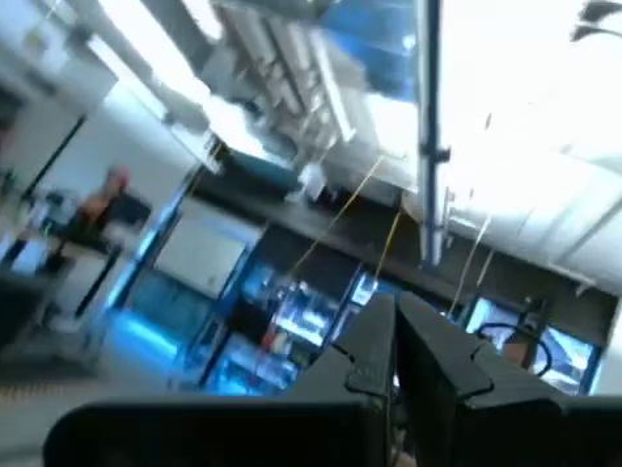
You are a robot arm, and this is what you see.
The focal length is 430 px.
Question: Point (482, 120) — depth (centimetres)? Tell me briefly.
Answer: About 287 centimeters.

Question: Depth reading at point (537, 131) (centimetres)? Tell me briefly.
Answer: Roughly 274 centimeters from the viewpoint.

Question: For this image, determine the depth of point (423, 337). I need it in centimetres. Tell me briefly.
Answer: Looks like 8 centimeters.

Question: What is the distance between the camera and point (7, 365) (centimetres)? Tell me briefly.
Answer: Close to 327 centimeters.

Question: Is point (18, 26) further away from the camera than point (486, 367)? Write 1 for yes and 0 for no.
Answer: 1

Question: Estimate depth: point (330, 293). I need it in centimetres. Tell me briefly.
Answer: I'd say 503 centimeters.

